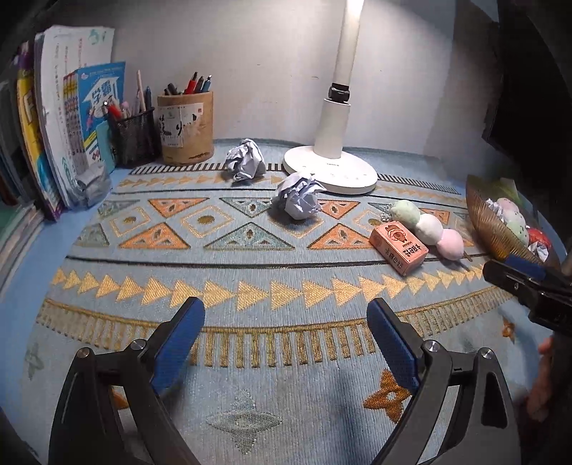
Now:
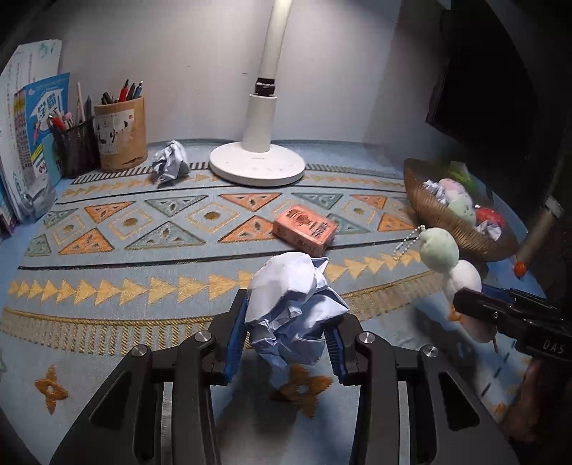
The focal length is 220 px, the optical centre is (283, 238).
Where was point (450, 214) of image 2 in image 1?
[509, 234]
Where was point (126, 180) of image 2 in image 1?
[194, 175]
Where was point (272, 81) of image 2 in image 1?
[347, 88]
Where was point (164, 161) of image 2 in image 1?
[240, 159]
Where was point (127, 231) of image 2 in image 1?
[204, 230]
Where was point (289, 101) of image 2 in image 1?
[357, 108]
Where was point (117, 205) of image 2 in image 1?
[187, 200]
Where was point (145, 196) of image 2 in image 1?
[219, 194]
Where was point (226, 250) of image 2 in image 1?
[316, 257]
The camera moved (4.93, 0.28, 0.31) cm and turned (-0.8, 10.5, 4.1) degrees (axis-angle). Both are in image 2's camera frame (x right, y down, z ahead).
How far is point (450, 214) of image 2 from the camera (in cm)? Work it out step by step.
In image 1: (509, 234)
Lens distortion: too large to triangulate
Depth ≈ 21.9 cm
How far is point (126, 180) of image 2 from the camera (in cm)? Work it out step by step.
In image 1: (194, 175)
Lens distortion: too large to triangulate
Depth ≈ 27.1 cm
